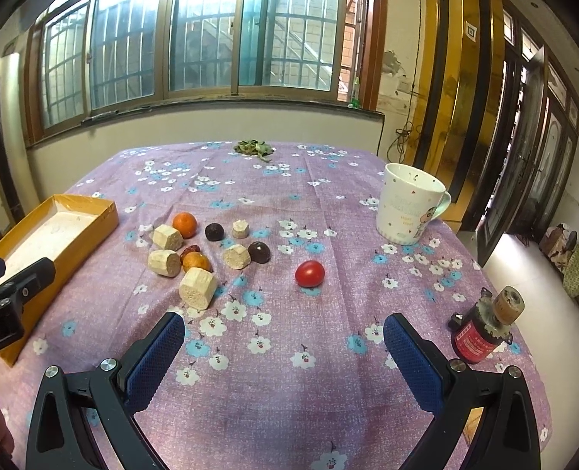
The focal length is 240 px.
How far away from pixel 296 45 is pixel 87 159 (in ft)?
5.229

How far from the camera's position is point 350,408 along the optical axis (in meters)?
0.148

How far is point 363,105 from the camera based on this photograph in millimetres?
1224

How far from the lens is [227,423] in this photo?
0.434 ft

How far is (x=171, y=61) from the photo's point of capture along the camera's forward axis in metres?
1.056

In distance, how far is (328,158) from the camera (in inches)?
25.34

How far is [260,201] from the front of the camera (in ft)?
1.305

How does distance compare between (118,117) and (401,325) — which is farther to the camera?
(118,117)

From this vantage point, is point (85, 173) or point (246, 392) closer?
point (246, 392)

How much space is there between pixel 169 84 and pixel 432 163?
167.7 cm

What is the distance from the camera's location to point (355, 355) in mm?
189

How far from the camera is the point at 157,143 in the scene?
3.992 ft

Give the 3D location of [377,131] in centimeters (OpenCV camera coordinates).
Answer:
(55.2, -65.7, 132.5)

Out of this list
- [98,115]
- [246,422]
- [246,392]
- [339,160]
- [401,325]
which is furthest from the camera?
[98,115]

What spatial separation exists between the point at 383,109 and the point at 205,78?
3.662 feet

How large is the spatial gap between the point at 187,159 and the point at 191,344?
1.741 feet

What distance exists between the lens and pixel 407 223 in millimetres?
314

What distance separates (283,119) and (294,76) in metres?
0.349

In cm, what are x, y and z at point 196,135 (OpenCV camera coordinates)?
(-54.3, -59.0, 123.7)

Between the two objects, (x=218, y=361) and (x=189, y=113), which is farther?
(x=189, y=113)

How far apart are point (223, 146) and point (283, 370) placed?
2.141ft

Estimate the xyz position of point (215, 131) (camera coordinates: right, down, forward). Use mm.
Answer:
(-423, -607, 1238)

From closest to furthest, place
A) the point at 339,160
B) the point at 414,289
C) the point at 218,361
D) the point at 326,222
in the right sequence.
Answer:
the point at 218,361
the point at 414,289
the point at 326,222
the point at 339,160
